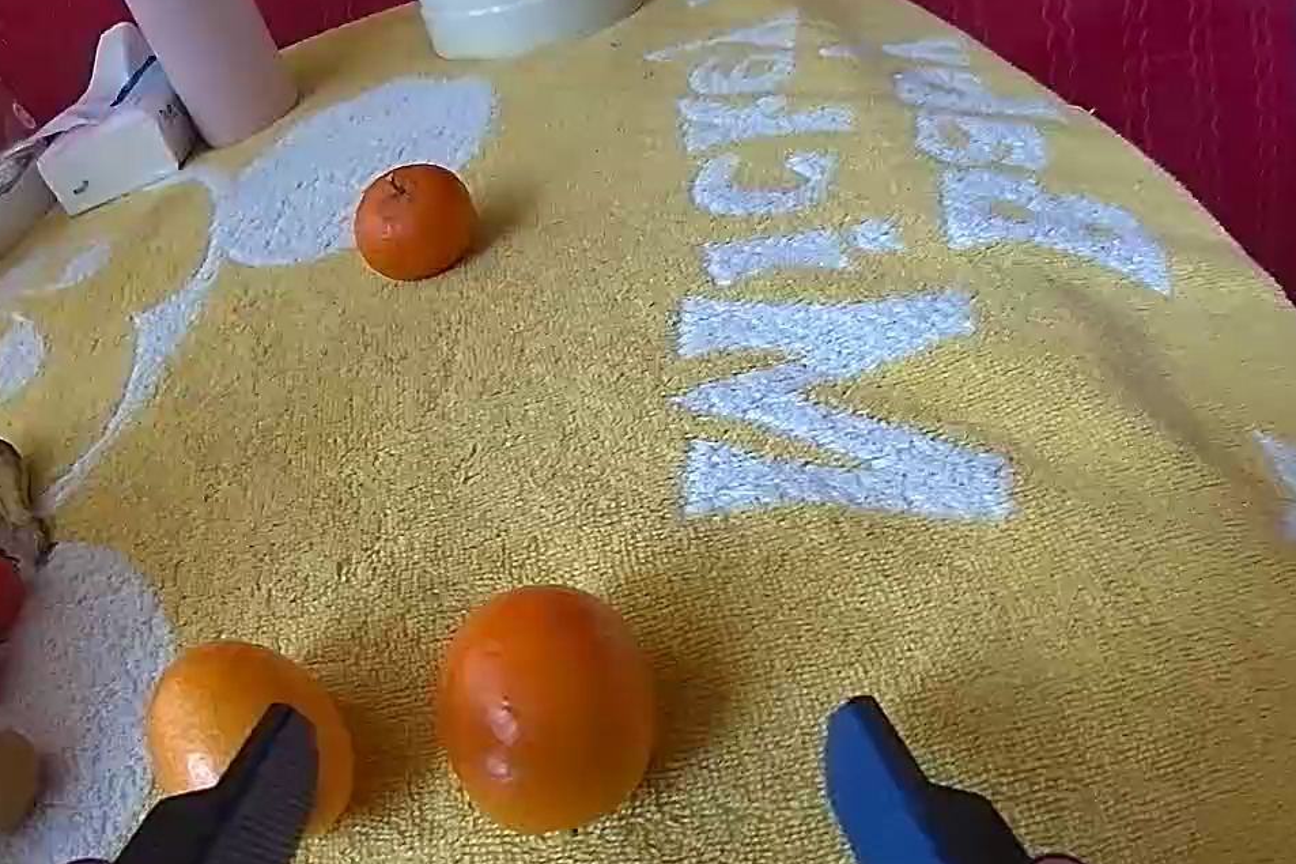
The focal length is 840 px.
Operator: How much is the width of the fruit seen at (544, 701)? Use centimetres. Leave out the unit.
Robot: 3.5
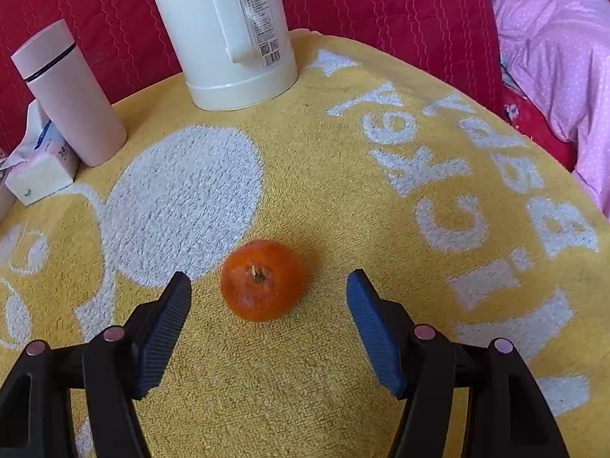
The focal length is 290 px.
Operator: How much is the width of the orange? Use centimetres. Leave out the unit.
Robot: 3.9
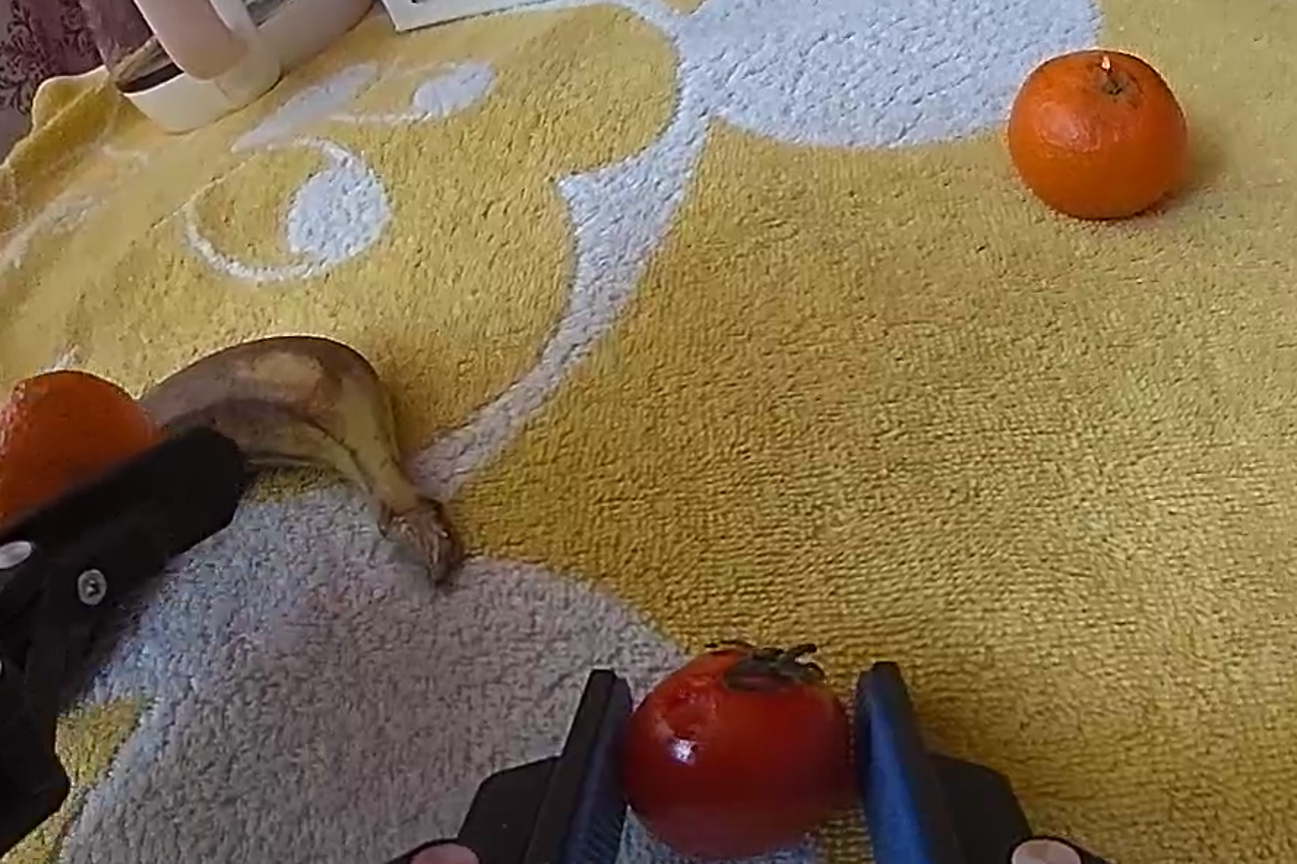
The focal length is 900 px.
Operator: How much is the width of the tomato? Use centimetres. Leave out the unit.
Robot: 3.0
